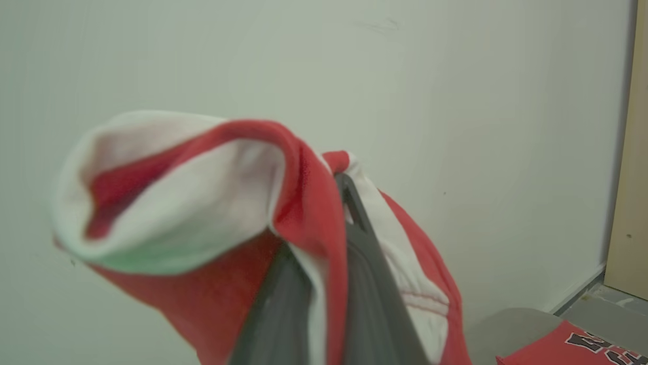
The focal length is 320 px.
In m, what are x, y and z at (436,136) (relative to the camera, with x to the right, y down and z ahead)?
(0.215, -0.088, 0.596)

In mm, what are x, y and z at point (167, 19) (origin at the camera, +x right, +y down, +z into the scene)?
(-178, -186, 348)

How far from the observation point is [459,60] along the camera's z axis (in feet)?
1.93

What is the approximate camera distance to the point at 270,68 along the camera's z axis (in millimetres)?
413

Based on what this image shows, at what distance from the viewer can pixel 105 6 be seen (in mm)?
318

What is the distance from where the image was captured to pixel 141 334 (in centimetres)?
39.4

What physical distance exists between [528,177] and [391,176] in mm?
458

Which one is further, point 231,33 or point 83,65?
point 231,33

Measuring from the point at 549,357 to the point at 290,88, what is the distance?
1.710 ft

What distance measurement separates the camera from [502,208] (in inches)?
28.69

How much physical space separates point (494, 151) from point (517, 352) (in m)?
0.41

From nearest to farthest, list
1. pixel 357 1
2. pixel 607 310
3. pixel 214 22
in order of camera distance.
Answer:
pixel 214 22 < pixel 357 1 < pixel 607 310

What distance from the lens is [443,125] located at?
600mm

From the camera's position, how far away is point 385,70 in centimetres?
50.8

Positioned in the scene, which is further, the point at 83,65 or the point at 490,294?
the point at 490,294

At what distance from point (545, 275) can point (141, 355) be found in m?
1.00

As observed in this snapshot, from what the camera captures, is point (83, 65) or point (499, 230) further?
point (499, 230)

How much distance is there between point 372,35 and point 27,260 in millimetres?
532

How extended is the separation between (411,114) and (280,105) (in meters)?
0.25

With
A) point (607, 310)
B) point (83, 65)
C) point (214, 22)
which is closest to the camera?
point (83, 65)

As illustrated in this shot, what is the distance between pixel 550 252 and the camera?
0.88m

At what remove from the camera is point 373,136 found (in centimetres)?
52.0

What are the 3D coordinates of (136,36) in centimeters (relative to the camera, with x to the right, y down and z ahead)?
(-20.8, -16.2, 33.7)
